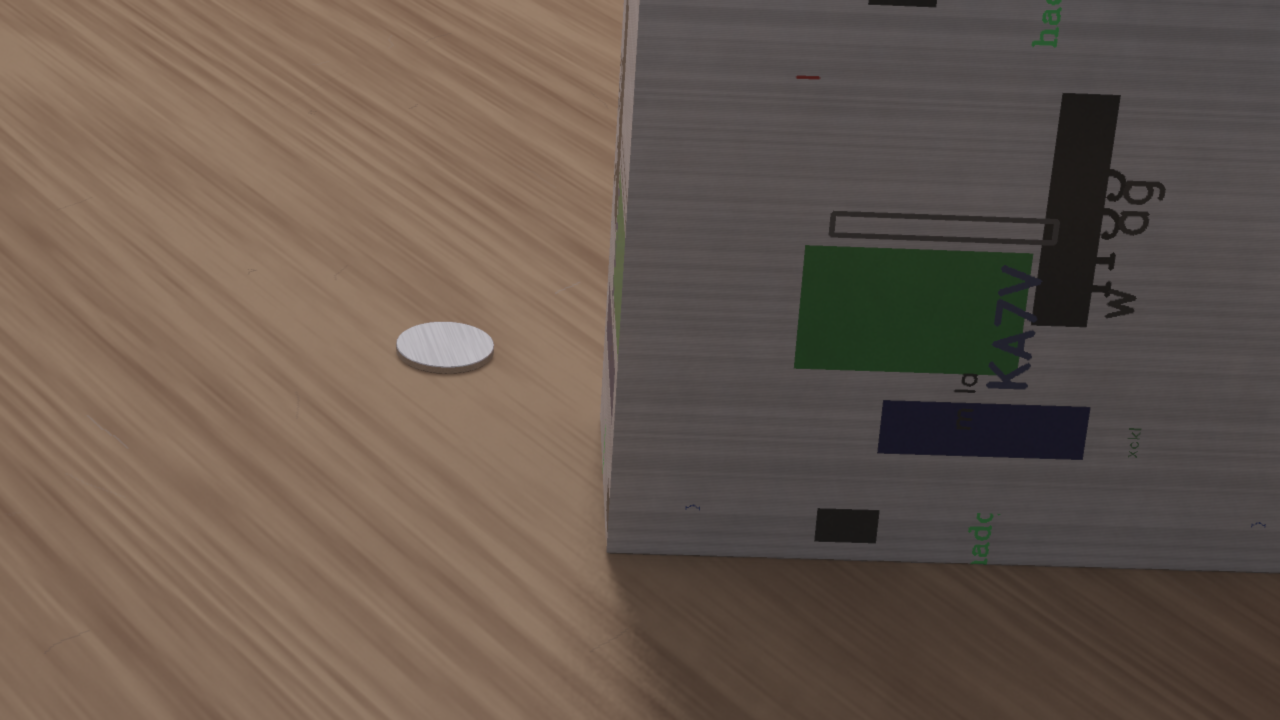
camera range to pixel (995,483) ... 59.1 centimeters
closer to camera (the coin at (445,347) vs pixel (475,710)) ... pixel (475,710)
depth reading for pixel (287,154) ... 77.3 centimeters
